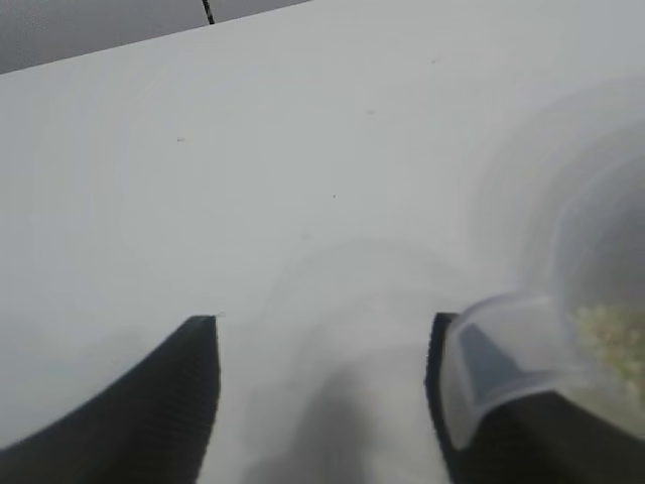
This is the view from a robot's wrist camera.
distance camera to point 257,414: 7.9 cm
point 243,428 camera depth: 7.5 cm
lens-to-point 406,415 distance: 7.8 cm
